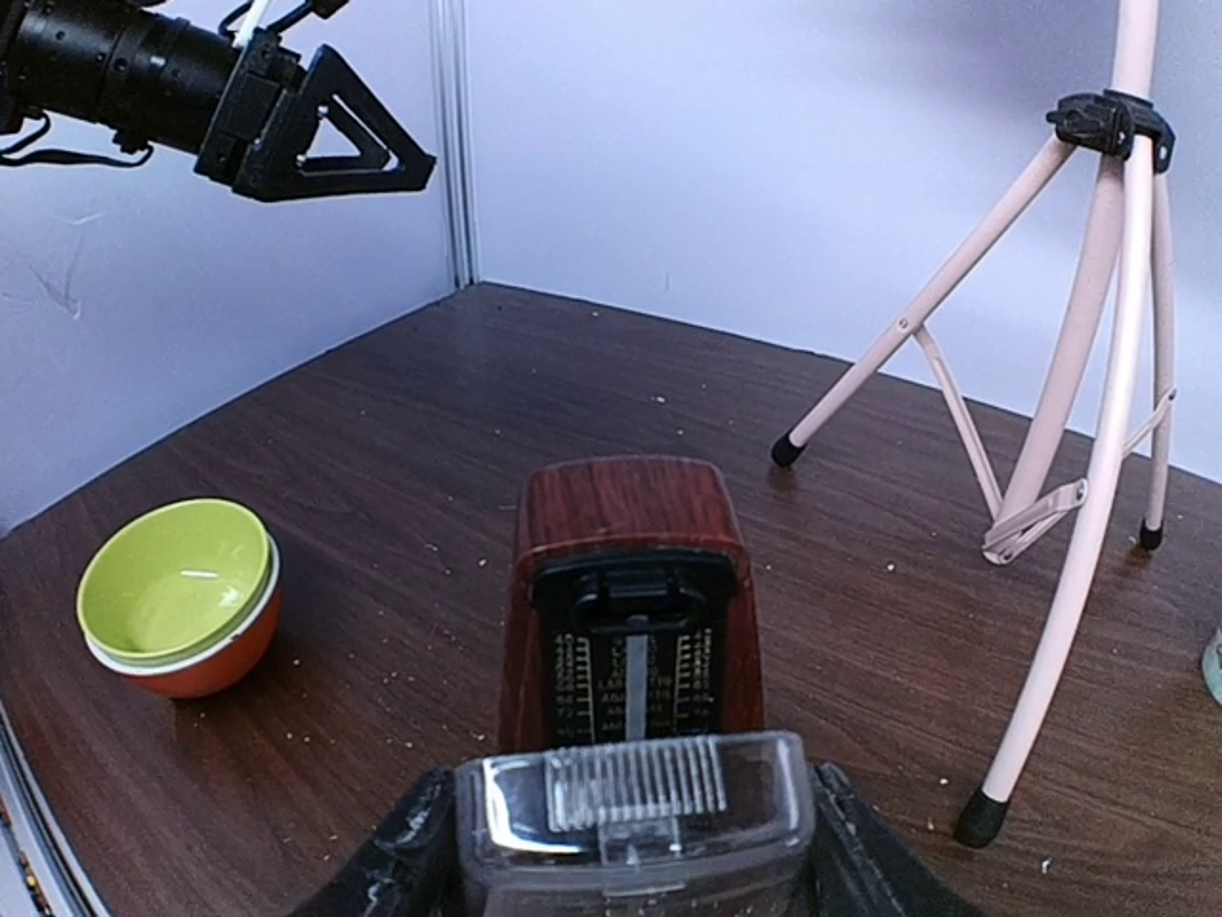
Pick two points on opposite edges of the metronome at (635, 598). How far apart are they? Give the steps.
Physical size ≈ 4.1 cm
Edges: (508, 610), (753, 588)
Size in pixels = sqrt((753 - 508)^2 + (610 - 588)^2) = 246 px
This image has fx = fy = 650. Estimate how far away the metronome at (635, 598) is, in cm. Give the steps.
Depth = focal length * physical size / size in pixels = 650 * 4.1 / 246 = 10.8 cm
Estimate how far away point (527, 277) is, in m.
0.818
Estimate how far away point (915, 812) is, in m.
0.239
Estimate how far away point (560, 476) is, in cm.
11.4
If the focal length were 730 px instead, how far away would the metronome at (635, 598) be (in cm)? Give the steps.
Depth = focal length * physical size / size in pixels = 730 * 4.1 / 246 = 12.2 cm
